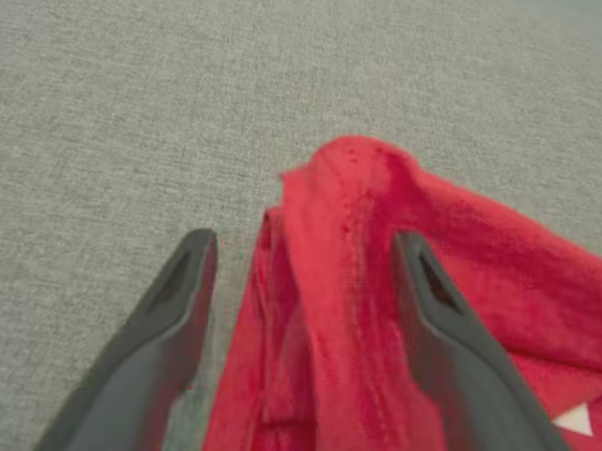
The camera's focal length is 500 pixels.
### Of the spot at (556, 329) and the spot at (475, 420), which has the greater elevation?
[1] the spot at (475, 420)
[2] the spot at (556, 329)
1

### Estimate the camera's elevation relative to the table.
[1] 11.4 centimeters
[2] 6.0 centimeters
1

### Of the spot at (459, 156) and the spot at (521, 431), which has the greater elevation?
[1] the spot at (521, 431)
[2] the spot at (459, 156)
1

